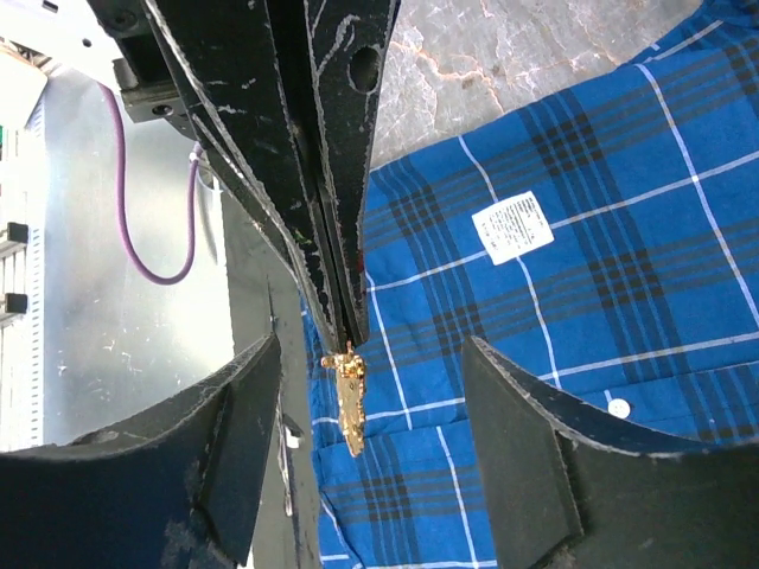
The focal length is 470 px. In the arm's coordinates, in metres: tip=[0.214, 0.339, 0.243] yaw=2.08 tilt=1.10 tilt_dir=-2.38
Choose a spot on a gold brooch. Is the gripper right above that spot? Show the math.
Gold brooch: pixel (349, 385)
Where the gripper would land: (371, 350)
Offset right in the picture ≈ 0.001 m
Offset up in the picture ≈ -0.011 m
Picture right, in the arm's axes = (cos(yaw), sin(yaw)) = (cos(2.08), sin(2.08)) = (-0.487, 0.873)
Picture up, in the arm's axes = (-sin(yaw), cos(yaw)) = (-0.873, -0.487)
Move = offset right · picture right + offset up · picture up = 0.001 · (-0.487, 0.873) + (-0.011) · (-0.873, -0.487) = (0.009, 0.006) m
Goal = tip + move = (0.214, 0.339) + (0.009, 0.006) = (0.223, 0.345) m
Length of the move = √(0.009² + 0.006²) = 0.011 m
Lined up (within 0.02 m)? 0.011 < 0.02, so yes
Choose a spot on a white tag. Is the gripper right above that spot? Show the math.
White tag: pixel (512, 228)
Where the gripper would land: (371, 350)
Offset right in the picture ≈ 0.013 m
Offset up in the picture ≈ 0.098 m
Picture right, in the arm's axes = (cos(yaw), sin(yaw)) = (cos(2.08), sin(2.08)) = (-0.487, 0.873)
Picture up, in the arm's axes = (-sin(yaw), cos(yaw)) = (-0.873, -0.487)
Move = offset right · picture right + offset up · picture up = 0.013 · (-0.487, 0.873) + 0.098 · (-0.873, -0.487) = (-0.092, -0.036) m
Goal = tip + move = (0.214, 0.339) + (-0.092, -0.036) = (0.122, 0.303) m
Length of the move = √((-0.092)² + (-0.036)²) = 0.099 m
Lined up (within 0.02 m)? 0.099 ≥ 0.02, so no
